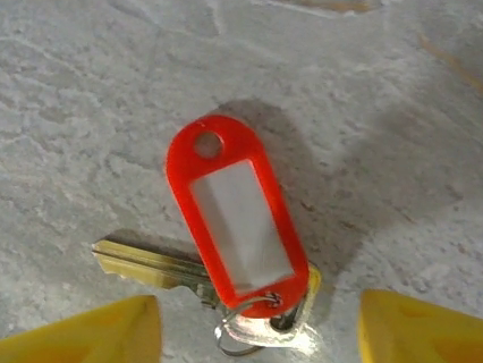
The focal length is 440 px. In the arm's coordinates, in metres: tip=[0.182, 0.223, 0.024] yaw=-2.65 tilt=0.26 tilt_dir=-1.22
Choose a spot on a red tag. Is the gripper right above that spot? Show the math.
Red tag: pixel (235, 220)
Going straight down, the gripper lands at: (258, 295)
Error right in the image: about -0.004 m
Error up in the image: about 0.017 m
Image right, in the arm's axes = (cos(yaw), sin(yaw)) = (cos(-2.65), sin(-2.65)) = (-0.882, -0.472)
Image up, in the arm's axes = (-sin(yaw), cos(yaw)) = (0.472, -0.882)
Move = error right * image right + error up * image up = -0.004 * (-0.882, -0.472) + 0.017 * (0.472, -0.882) = (0.012, -0.013) m
Target = tip + move = (0.182, 0.223) + (0.012, -0.013) = (0.194, 0.210) m
Distance to move = sqrt(0.012^2 + (-0.013)^2) = 0.018 m
Lined up (within 0.02 m)? 0.018 < 0.02, so yes
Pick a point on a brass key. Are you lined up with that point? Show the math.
Brass key: pixel (146, 263)
Going straight down, the gripper lands at: (258, 295)
Error right in the image: about -0.026 m
Error up in the image: about 0.007 m
Image right, in the arm's axes = (cos(yaw), sin(yaw)) = (cos(-2.65), sin(-2.65)) = (-0.882, -0.472)
Image up, in the arm's axes = (-sin(yaw), cos(yaw)) = (0.472, -0.882)
Move = error right * image right + error up * image up = -0.026 * (-0.882, -0.472) + 0.007 * (0.472, -0.882) = (0.026, 0.006) m
Target = tip + move = (0.182, 0.223) + (0.026, 0.006) = (0.208, 0.229) m
Distance to move = sqrt(0.026^2 + 0.006^2) = 0.027 m
Lined up (within 0.02 m)? 0.027 >= 0.02, so no
